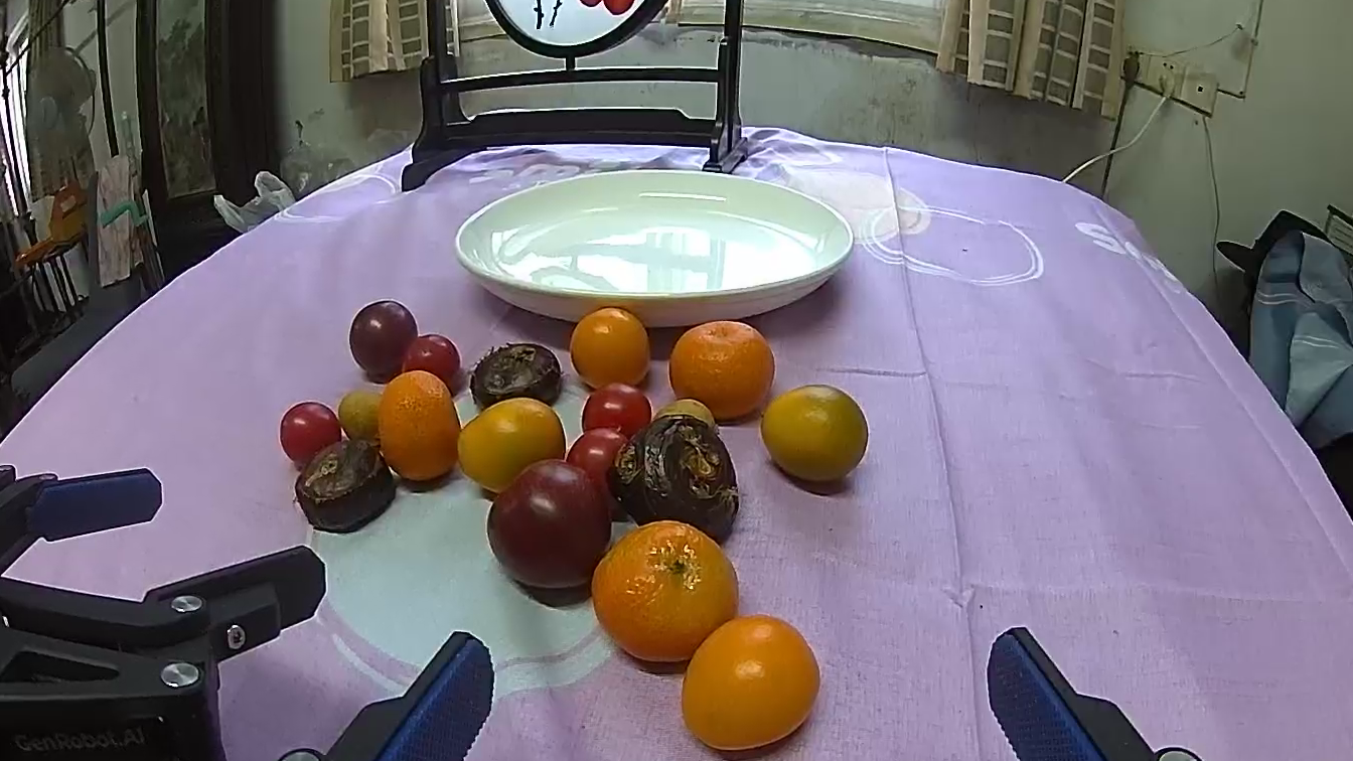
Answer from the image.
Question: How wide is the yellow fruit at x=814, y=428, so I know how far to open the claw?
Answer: Best guess: 3.8 cm.

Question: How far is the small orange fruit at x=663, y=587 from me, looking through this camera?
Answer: It's about 17.2 cm away.

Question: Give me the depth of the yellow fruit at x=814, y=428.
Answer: Maybe 23.2 cm.

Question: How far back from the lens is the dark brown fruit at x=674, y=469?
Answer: Estimated at 20.5 cm.

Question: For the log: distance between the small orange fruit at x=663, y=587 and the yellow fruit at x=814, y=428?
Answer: Around 9.1 cm, point to point.

